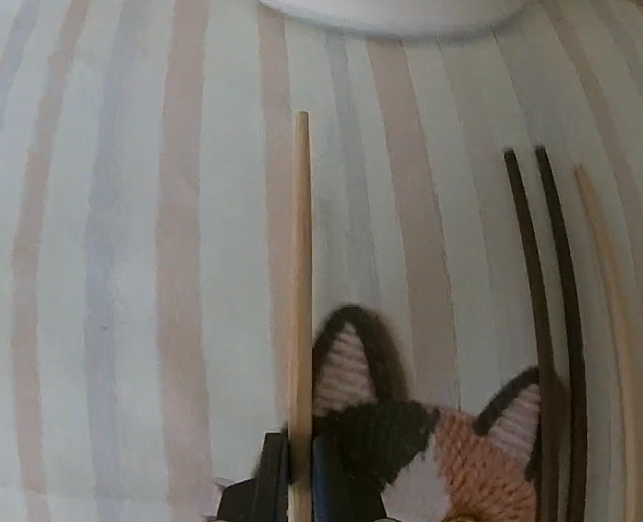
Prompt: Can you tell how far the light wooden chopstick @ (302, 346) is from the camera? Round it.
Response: The distance between the lens and the light wooden chopstick @ (302, 346) is 13 cm.

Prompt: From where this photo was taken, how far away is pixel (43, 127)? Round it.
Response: Pixel (43, 127) lies at roughly 15 cm from the camera.

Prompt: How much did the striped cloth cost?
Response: The photo can't show that.

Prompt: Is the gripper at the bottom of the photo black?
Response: Yes, it's black.

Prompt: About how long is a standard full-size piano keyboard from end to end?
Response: A standard 88-key piano keyboard is a little over 1.2 metres long.

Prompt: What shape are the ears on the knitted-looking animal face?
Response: They are roughly triangular, with pointed tops.

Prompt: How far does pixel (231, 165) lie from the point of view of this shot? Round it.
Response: The range from the camera to pixel (231, 165) is 15 cm.

